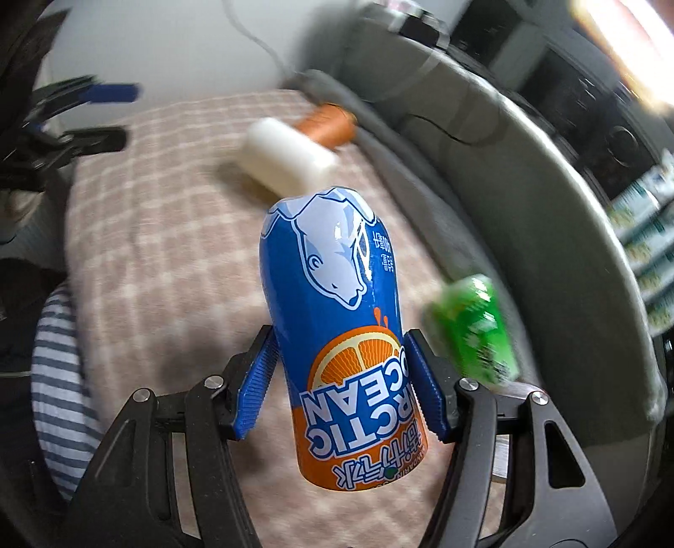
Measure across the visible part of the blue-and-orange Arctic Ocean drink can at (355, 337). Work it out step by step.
Physical size ≈ 4.6 cm
Endpoints: (281, 352), (401, 328)
Size in pixels = sqrt((401 - 281)^2 + (352 - 328)^2) = 122 px
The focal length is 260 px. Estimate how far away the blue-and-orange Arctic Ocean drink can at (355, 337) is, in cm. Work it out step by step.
Distance = focal length * physical size / size in pixels = 260 * 4.6 / 122 = 9.8 cm
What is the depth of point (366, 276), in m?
0.091
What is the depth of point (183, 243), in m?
0.224
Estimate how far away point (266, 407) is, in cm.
18.1
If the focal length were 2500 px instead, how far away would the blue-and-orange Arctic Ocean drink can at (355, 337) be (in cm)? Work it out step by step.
Distance = focal length * physical size / size in pixels = 2500 * 4.6 / 122 = 94.3 cm
